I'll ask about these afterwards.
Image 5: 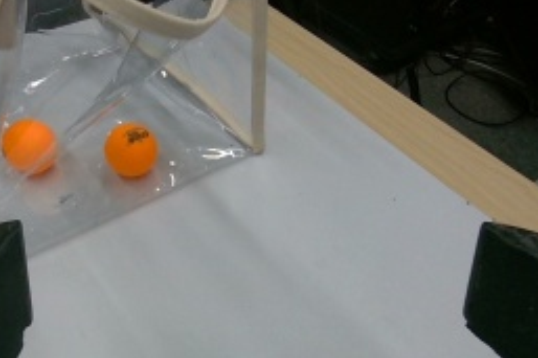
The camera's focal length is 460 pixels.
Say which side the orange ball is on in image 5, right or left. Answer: Left
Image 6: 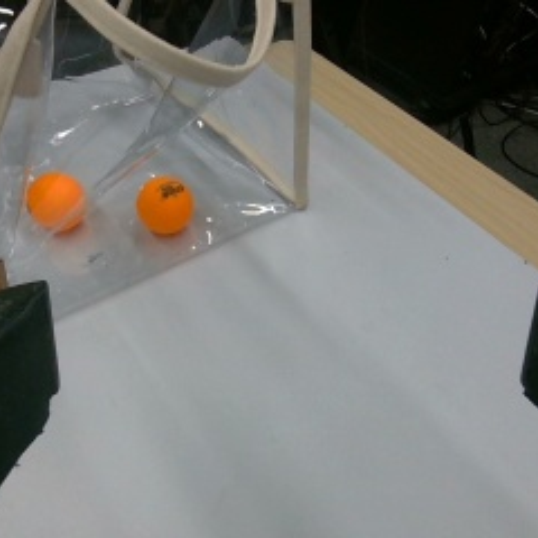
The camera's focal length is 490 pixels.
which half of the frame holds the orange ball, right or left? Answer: Left
